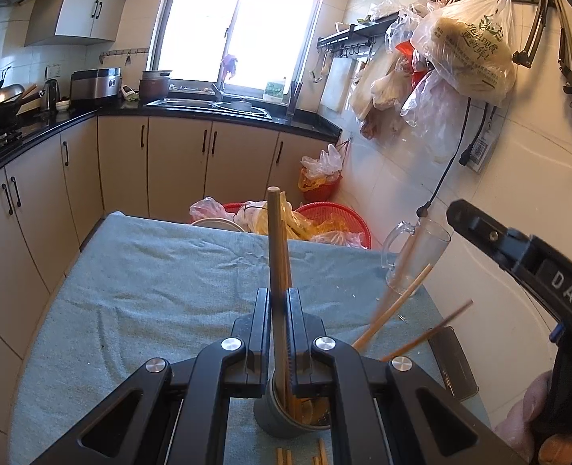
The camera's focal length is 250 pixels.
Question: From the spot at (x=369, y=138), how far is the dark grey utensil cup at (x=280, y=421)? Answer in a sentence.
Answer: It comes to 1022 millimetres.

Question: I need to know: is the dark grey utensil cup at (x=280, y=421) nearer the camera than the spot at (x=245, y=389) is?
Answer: no

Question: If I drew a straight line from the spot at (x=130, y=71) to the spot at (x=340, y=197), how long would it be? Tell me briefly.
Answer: Roughly 1749 millimetres.

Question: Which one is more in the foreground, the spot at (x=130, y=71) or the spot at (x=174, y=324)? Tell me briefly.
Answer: Should be the spot at (x=174, y=324).

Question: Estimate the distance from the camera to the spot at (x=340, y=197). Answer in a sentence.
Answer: It's about 1237 millimetres away.

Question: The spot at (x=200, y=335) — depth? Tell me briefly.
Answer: Approximately 288 millimetres.

